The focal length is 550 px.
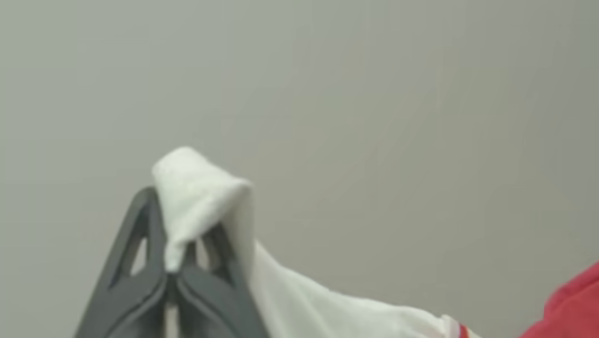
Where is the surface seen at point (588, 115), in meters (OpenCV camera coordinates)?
(0.280, -0.054, 0.634)

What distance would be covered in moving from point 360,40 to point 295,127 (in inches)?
3.59

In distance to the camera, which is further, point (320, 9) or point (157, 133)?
point (320, 9)

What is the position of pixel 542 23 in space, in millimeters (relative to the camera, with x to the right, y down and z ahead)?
(222, -138, 588)

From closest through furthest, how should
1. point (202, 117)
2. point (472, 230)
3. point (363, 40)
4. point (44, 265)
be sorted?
1. point (44, 265)
2. point (202, 117)
3. point (363, 40)
4. point (472, 230)

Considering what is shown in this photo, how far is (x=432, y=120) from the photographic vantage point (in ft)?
1.738

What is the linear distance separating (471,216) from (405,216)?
0.074 meters

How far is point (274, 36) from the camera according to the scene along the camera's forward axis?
0.439m

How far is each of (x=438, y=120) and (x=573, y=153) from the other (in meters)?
0.175

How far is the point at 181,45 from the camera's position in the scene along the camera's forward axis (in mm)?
402

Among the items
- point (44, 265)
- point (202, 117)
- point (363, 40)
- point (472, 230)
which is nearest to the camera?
point (44, 265)

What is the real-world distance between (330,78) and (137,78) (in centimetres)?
16.1

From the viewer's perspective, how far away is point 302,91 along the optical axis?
1.499ft

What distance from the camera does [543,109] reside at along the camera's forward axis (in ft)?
1.980

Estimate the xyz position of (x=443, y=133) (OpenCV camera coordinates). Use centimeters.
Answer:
(12.3, -3.2, 53.8)

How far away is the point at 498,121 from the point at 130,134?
1.158 feet

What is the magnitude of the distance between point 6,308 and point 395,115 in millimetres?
354

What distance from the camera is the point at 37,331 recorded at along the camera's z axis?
36.3cm

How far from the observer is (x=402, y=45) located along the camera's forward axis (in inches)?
19.77

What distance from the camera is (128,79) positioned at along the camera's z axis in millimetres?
387

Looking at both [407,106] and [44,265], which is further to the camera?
[407,106]

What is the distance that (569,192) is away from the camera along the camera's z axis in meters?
0.624

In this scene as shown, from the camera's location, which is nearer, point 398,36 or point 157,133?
point 157,133
